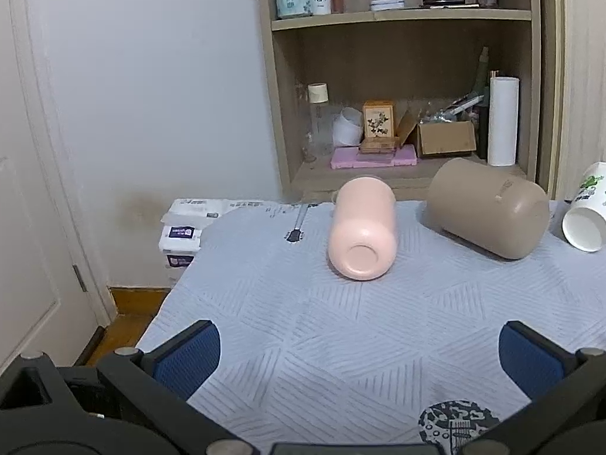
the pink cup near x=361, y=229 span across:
2.3 in.
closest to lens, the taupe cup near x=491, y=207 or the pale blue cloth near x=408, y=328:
The pale blue cloth.
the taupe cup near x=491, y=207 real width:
3.2 in.
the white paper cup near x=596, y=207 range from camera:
14.7 in.
